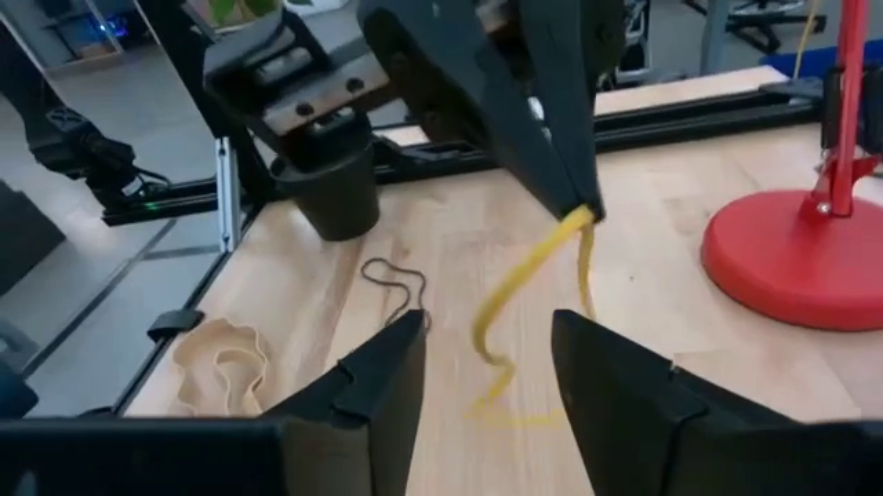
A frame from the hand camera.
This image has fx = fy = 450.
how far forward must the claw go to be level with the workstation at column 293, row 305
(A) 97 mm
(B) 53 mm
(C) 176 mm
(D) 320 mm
D
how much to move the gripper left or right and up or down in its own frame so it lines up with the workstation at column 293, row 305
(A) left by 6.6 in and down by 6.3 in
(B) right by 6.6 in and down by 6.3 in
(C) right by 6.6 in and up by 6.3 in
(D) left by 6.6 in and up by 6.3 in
A
